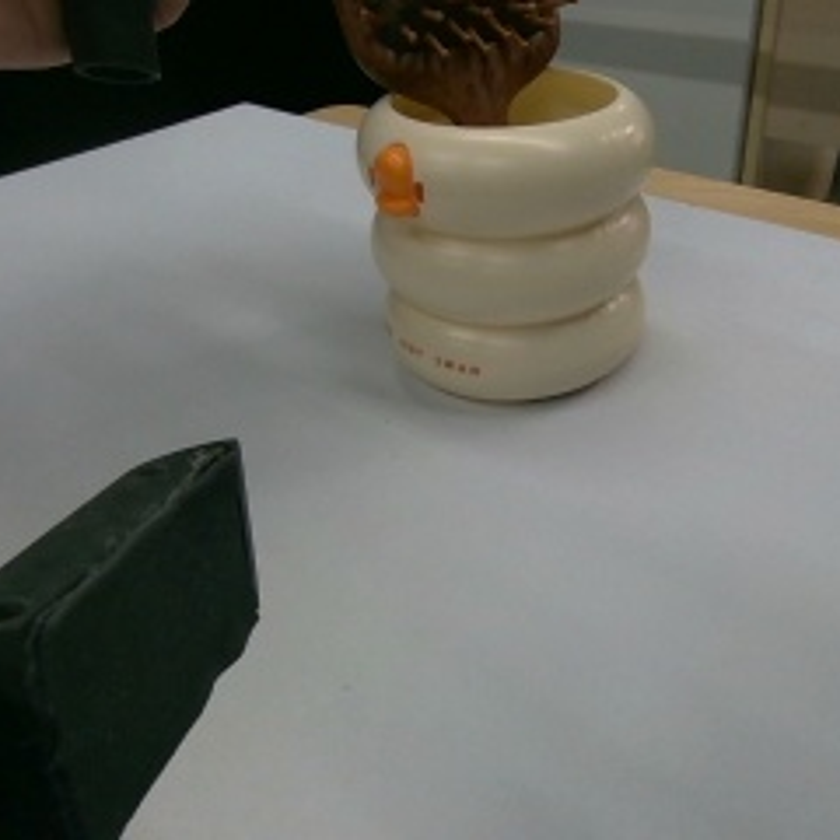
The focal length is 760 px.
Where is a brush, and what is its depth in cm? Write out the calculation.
Location: (453, 43)
Opposite edges: (358, 63), (547, 63)
Span in pixels = 547 - 358 = 189 px
True span ~ 6.5 cm
Distance = focal length * true span / span in pixels = 760 * 6.5 / 189 = 26.1 cm
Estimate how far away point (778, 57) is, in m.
1.35
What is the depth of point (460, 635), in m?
0.20
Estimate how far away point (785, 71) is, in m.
1.36
